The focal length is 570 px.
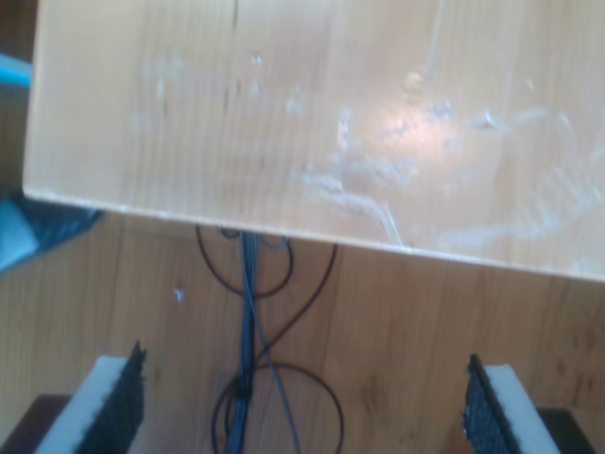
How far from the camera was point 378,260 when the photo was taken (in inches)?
44.59

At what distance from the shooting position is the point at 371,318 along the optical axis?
1.148 m

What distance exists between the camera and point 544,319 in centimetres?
116.7

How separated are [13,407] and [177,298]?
403 mm

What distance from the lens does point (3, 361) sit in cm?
115.7

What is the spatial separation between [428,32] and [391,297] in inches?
35.92

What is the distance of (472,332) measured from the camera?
1.159 m

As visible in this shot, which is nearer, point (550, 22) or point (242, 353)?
point (550, 22)

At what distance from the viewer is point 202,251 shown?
1126mm

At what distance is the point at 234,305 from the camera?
45.00 inches

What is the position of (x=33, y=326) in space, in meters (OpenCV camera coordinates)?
(-0.546, 0.202, 1.149)

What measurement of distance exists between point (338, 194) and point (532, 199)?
3.77 inches

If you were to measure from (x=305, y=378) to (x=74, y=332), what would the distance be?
0.470 metres

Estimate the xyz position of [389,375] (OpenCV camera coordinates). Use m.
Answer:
(0.162, 0.305, 1.165)

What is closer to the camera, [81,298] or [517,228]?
[517,228]

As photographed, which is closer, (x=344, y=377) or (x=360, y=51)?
(x=360, y=51)

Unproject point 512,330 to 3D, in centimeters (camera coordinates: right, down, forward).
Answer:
(40.8, 21.2, 116.4)

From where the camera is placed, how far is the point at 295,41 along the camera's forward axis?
0.264 metres

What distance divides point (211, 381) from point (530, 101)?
3.307ft

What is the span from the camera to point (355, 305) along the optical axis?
1145mm

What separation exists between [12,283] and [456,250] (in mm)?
1076
